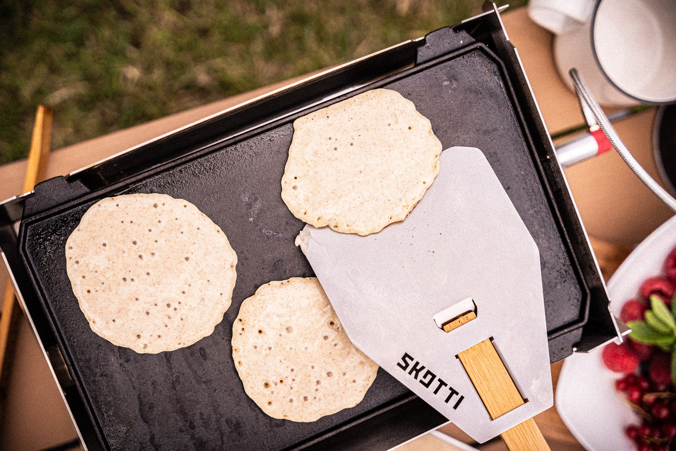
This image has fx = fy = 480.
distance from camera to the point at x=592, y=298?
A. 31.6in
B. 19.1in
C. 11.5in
C
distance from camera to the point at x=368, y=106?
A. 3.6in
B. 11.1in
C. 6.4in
B
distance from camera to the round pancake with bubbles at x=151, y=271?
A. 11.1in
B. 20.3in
A
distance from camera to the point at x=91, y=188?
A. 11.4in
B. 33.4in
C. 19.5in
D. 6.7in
A
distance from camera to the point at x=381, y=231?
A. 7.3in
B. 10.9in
B
